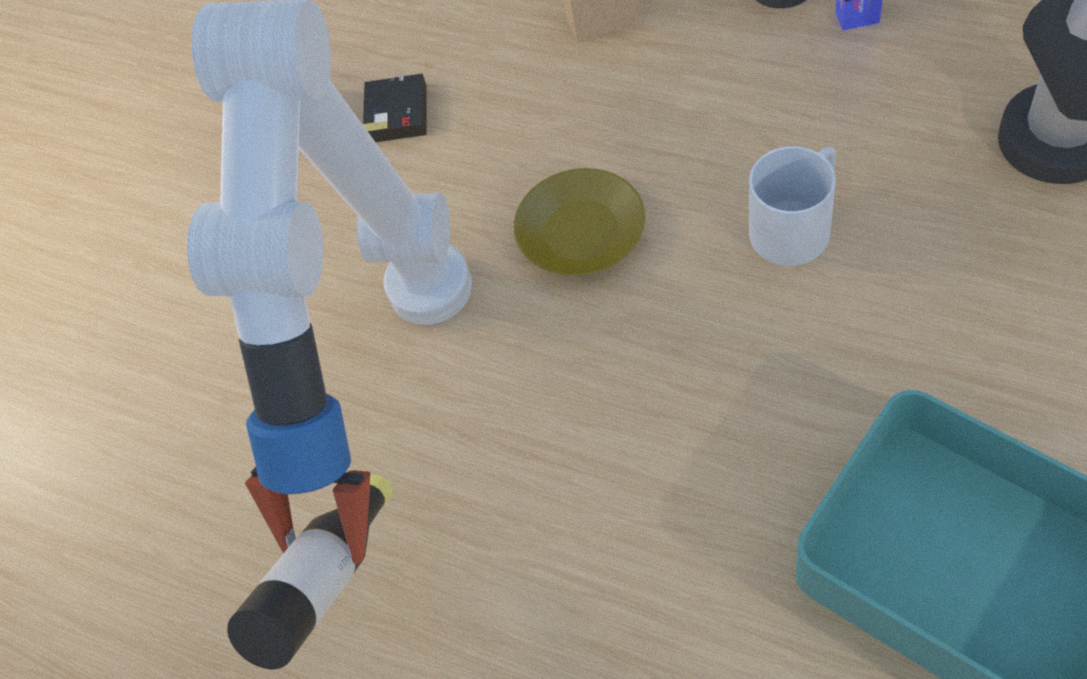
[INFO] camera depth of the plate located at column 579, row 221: 1.38 metres
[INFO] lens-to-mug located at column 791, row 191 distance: 1.34 metres
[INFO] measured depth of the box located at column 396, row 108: 1.49 metres
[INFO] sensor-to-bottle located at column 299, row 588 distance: 0.97 metres
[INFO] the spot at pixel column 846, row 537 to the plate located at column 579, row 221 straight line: 0.48 metres
